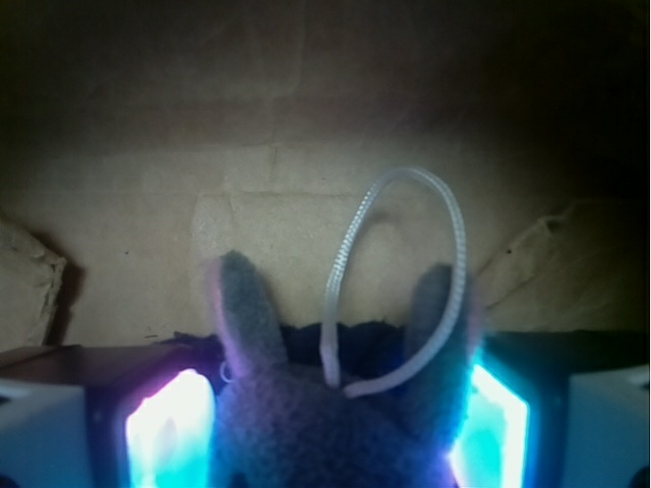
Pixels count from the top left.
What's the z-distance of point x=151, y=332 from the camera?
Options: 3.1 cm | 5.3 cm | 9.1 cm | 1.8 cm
9.1 cm
